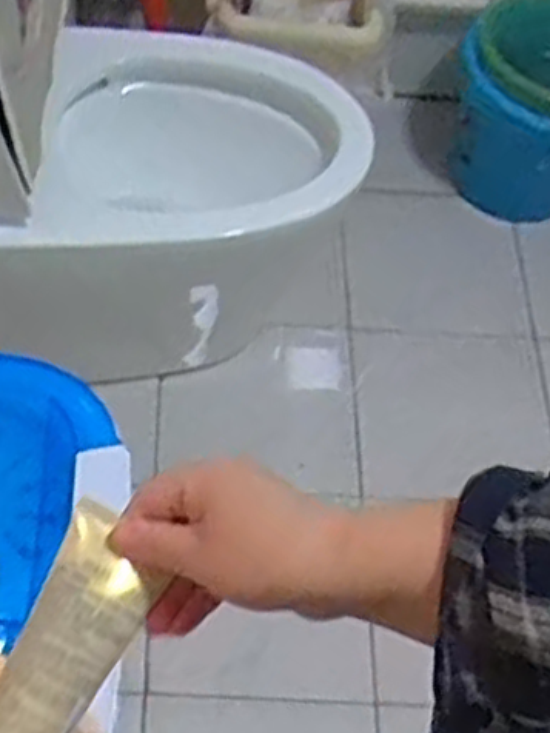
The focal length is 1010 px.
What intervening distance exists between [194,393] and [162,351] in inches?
6.41

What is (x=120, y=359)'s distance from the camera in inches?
60.46

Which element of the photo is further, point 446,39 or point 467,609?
point 446,39

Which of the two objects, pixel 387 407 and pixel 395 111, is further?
pixel 395 111

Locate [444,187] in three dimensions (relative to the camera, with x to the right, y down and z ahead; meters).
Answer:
(0.324, -0.346, 2.031)

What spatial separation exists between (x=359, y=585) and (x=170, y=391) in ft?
4.24

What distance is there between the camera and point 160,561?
474 mm

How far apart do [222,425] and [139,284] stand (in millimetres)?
392

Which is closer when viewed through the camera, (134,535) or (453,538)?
(453,538)

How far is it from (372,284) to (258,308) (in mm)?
247

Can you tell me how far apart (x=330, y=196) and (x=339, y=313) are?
29.4 centimetres

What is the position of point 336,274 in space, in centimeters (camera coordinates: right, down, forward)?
(9.9, -15.1, 171.8)

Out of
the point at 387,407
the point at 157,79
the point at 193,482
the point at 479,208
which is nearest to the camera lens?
the point at 193,482

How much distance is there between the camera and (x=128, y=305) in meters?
1.47

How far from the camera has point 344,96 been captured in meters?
1.42

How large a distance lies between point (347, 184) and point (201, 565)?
108.2 centimetres

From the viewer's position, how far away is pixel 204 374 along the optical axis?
1.71m

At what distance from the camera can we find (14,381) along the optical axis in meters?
0.92

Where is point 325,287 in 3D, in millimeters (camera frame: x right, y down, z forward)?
(80, -129, 1691)

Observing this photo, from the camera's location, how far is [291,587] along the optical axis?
444mm

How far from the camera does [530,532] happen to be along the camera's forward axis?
1.366 ft

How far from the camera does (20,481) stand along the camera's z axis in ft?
2.94

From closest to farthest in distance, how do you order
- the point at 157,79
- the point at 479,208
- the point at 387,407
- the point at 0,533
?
the point at 0,533, the point at 157,79, the point at 387,407, the point at 479,208
